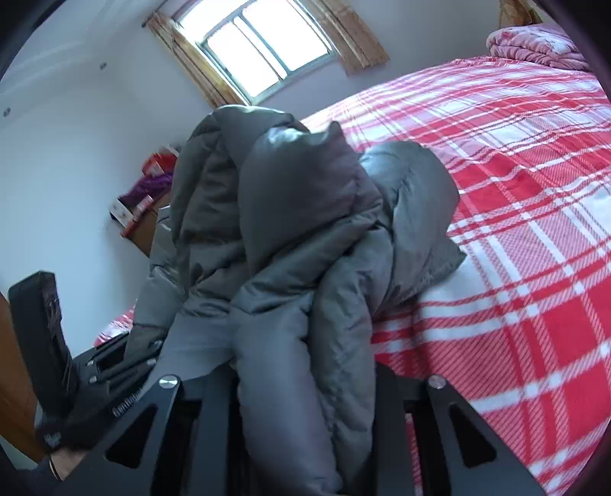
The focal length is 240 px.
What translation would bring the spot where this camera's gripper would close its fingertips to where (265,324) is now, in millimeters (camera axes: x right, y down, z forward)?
(-13, -13, -46)

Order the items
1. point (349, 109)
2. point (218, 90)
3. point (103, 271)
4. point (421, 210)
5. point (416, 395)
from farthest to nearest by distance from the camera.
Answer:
point (218, 90) > point (103, 271) > point (349, 109) > point (421, 210) > point (416, 395)

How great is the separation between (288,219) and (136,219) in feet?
6.878

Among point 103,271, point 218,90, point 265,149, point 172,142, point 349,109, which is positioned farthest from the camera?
point 172,142

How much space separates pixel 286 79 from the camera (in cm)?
176.3

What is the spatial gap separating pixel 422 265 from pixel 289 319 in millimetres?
77

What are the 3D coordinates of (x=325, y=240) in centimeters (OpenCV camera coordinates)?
(1.1, -0.8, 9.3)

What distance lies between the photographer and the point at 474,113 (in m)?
0.249

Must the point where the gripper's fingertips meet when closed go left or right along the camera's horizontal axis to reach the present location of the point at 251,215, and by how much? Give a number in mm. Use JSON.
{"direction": "left", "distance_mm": 21}

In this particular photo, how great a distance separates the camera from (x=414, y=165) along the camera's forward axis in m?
0.119

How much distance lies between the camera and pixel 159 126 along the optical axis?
2.130 metres

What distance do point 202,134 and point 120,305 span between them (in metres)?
2.123

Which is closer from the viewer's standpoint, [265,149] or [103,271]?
[265,149]

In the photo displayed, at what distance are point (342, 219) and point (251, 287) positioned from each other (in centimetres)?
4.7

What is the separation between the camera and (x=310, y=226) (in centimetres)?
9.6

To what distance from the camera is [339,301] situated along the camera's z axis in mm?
85

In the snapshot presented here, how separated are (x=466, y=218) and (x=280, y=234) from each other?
155mm

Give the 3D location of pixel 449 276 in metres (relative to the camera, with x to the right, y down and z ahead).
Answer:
(0.099, 0.011, 0.131)

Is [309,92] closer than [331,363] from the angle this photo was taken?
No

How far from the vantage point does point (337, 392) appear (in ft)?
0.230

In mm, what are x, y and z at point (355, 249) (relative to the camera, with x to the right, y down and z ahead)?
(24, -5, 96)

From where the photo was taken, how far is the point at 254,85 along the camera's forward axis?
6.165ft

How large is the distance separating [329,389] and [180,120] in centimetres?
295.0

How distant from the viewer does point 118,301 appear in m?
1.548

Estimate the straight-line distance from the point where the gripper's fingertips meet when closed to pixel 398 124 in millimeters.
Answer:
427

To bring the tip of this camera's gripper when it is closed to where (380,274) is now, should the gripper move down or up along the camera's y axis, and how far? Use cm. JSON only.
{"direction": "up", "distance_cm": 3.1}

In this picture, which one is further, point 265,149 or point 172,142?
point 172,142
